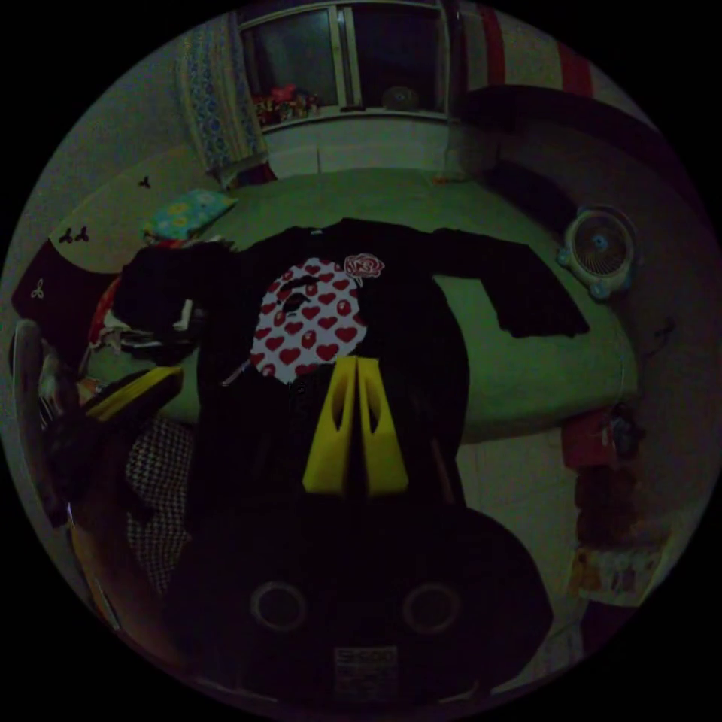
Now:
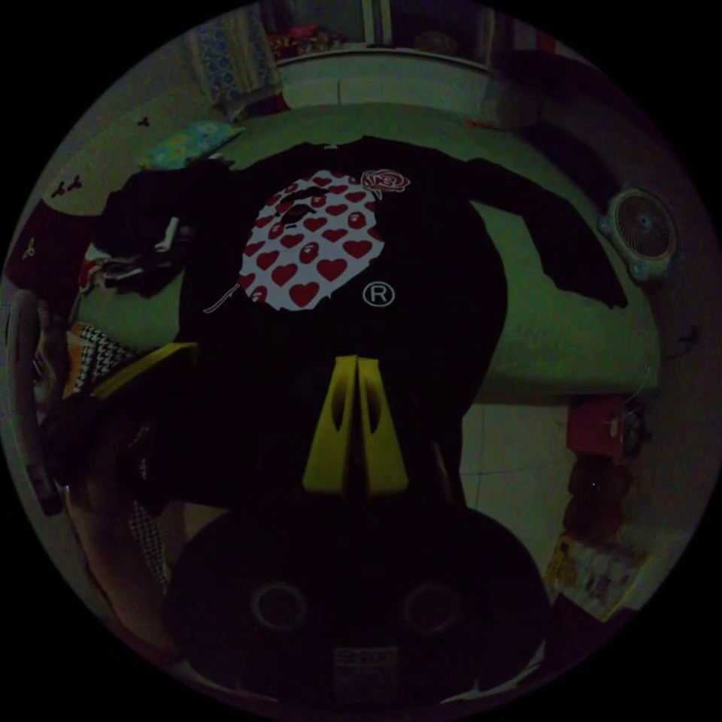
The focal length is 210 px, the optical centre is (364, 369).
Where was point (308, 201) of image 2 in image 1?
[303, 289]
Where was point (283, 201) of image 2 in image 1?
[282, 289]
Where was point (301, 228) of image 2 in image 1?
[300, 316]
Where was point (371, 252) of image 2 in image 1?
[357, 337]
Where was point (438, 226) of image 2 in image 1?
[408, 306]
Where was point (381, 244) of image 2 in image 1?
[364, 328]
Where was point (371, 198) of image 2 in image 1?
[354, 285]
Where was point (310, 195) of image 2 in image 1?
[304, 284]
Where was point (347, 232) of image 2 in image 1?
[337, 319]
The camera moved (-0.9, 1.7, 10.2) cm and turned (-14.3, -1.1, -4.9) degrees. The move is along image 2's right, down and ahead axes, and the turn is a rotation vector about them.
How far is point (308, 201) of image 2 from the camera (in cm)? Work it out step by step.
Match in image 1: (303, 289)
Lens distortion: too large to triangulate
Estimated depth ~ 39.1 cm
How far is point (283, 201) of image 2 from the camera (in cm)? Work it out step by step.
Match in image 1: (282, 289)
Lens distortion: too large to triangulate
Estimated depth ~ 39.9 cm
